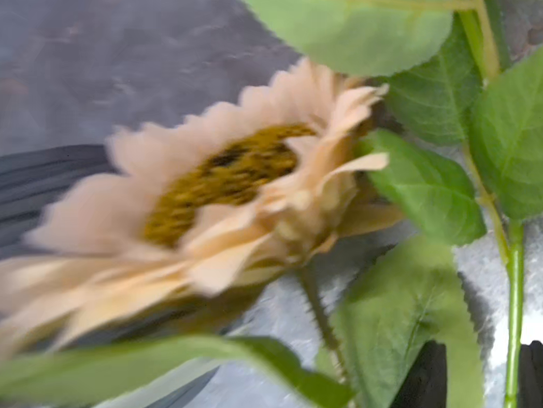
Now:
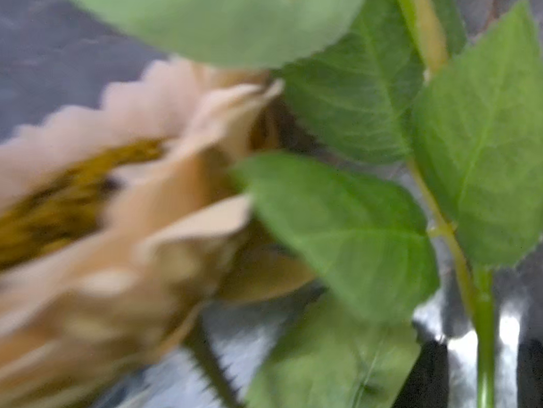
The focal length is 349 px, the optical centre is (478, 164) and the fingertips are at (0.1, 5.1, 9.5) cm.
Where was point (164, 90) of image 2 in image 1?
[287, 92]
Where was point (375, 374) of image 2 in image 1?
[428, 313]
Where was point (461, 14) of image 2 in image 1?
[507, 41]
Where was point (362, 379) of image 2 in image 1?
[418, 317]
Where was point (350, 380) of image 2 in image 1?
[409, 317]
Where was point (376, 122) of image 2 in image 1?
[444, 115]
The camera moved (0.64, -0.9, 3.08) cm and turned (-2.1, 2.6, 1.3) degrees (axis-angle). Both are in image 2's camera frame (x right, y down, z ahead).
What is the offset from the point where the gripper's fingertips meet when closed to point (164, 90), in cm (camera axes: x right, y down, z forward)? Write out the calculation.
Same point in image 1: (287, 92)
Lens distortion: small
Without the rotation = (287, 92) rotated by (2.1, -2.6, -1.3) degrees = (262, 81)
Disparity in x = 262 - 164 = 98 px
Pixels from centre = 262 - 478 = -216 px
Depth = (focal length * move right - pixels from centre * move ahead) / disparity = (349 * 0.64 - (-216) * 3.08) / 98 = (223.36 - (-665.28)) / 98 = 888.64 / 98 = 9.1 cm
Right of the camera = (x - centre x) * depth / focal length = (164 - 478) * 9.1 / 349 = -8.2 cm
Down from the camera = (y - centre y) * depth / focal length = (90 - 164) * 9.1 / 349 = -1.9 cm
Offset = (right, down, depth) - fingertips = (-8.2, -1.9, 9.1) - (0.1, 5.1, 9.5) = (-8.3, -7.0, -0.4) cm
Between the fingers? no
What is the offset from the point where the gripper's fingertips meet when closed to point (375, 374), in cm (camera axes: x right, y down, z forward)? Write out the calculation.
Same point in image 1: (428, 313)
Lens distortion: small
Without the rotation = (428, 313) rotated by (2.1, -2.6, -1.3) degrees = (416, 300)
Disparity in y = 300 - 374 = -74 px
Pixels from centre = 300 - 164 = 136 px
Depth = (focal length * move down - pixels from centre * move ahead) / disparity = (349 * (-0.9) - 136 * 3.08) / (-74) = (-314.1 - 418.88) / (-74) = -732.98 / (-74) = 9.9 cm
Right of the camera: about -2.9 cm
Down from the camera: about 5.6 cm
Offset = (right, down, depth) - fingertips = (-2.9, 5.6, 9.9) - (0.1, 5.1, 9.5) = (-3.0, 0.5, 0.4) cm
Between the fingers? maybe
